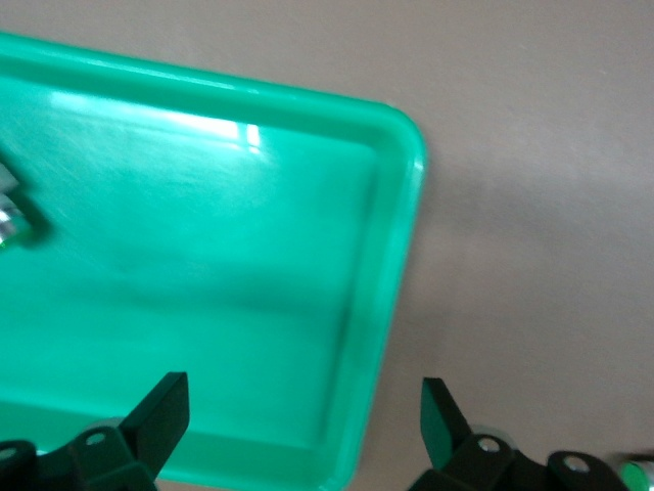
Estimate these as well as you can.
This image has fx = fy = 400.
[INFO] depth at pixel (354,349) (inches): 9.8
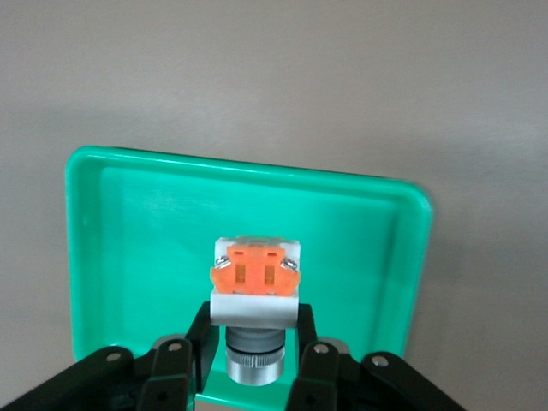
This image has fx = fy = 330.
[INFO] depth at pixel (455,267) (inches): 12.0
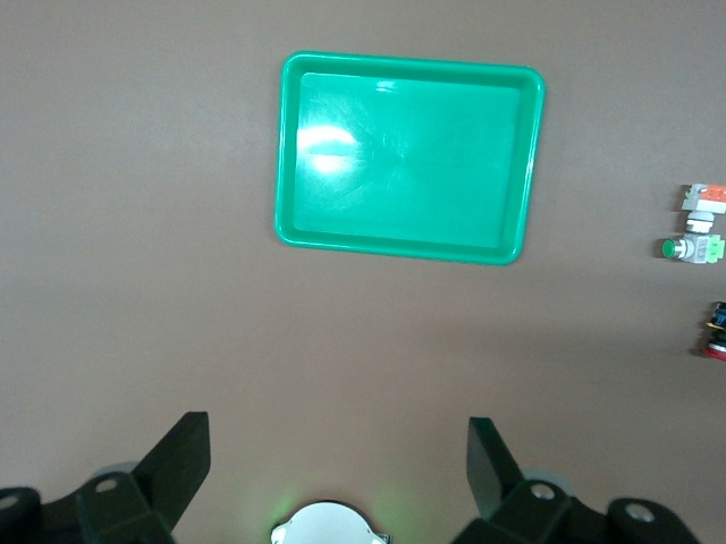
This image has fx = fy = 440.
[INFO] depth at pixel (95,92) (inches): 23.8
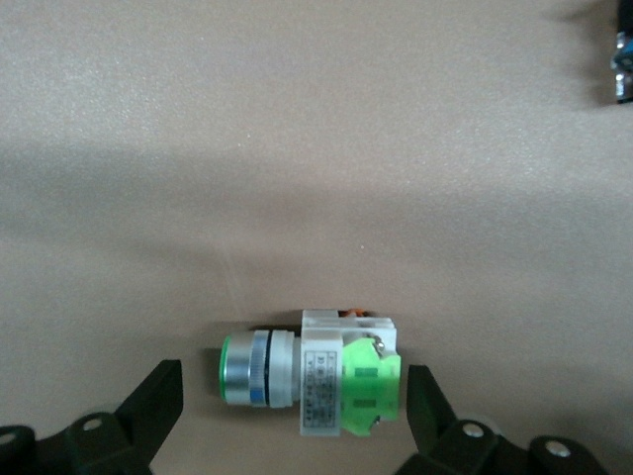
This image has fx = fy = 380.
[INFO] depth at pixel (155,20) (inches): 5.3
